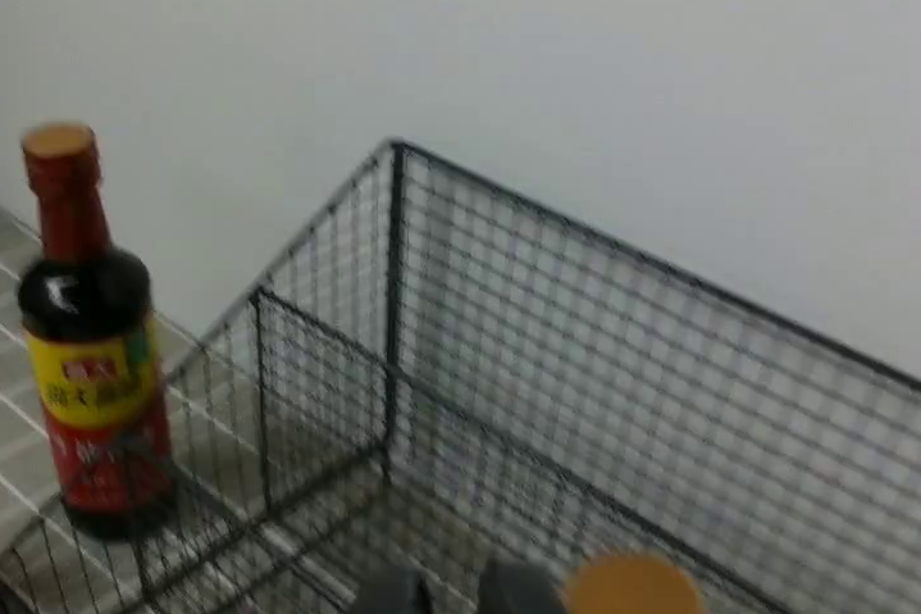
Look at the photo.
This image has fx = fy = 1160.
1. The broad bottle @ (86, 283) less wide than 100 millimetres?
Yes
